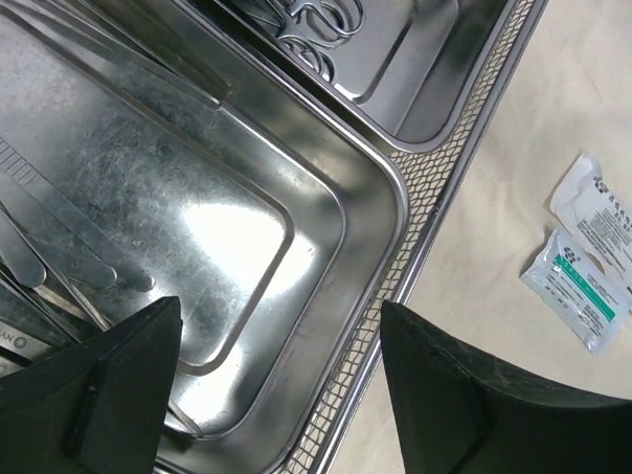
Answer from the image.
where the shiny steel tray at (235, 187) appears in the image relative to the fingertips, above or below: Above.
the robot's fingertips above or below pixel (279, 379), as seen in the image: Above.
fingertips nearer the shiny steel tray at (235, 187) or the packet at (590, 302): The shiny steel tray.
